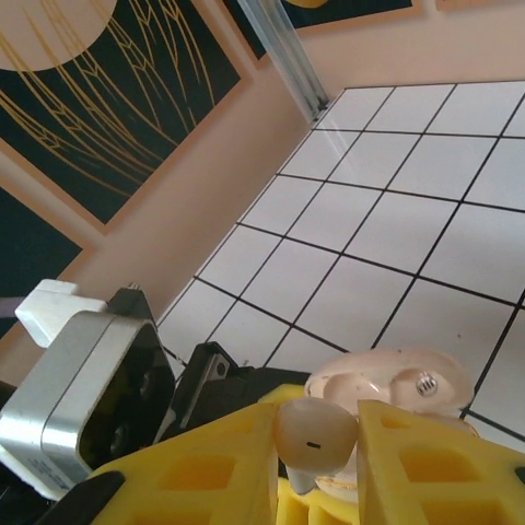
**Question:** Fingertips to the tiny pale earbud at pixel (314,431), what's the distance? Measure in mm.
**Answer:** About 11 mm

